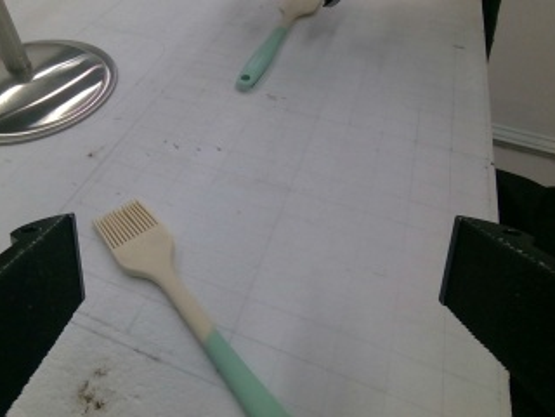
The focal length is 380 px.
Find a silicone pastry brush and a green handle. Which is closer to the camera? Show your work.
Silicone pastry brush: pixel (137, 238), depth ≈ 21.1 cm
Green handle: pixel (257, 400), depth ≈ 16.1 cm
Comparison: 16.1 < 21.1
Answer: green handle
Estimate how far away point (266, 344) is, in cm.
17.8
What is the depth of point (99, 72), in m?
0.320
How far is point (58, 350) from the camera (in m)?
0.176
